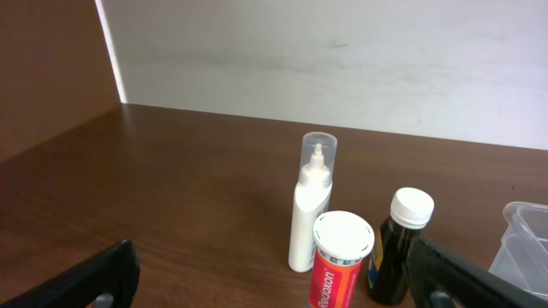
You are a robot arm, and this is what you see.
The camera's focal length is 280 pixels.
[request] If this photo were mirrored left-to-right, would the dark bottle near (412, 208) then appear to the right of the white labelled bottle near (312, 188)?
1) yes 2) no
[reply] 2
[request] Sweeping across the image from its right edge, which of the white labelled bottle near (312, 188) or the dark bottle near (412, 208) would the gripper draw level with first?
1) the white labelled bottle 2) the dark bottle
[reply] 2
